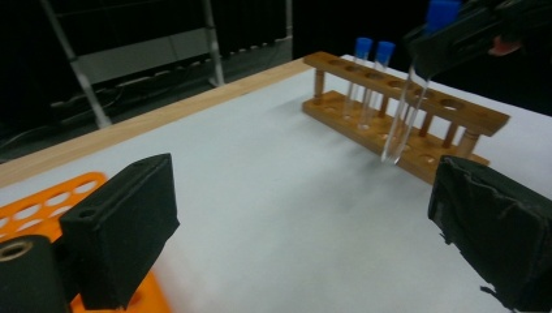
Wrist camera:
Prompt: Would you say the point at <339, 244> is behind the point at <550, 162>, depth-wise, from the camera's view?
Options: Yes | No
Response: No

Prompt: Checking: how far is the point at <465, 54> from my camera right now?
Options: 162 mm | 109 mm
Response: 162 mm

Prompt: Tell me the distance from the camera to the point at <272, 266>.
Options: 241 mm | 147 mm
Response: 241 mm

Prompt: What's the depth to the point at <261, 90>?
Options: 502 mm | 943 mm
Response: 502 mm

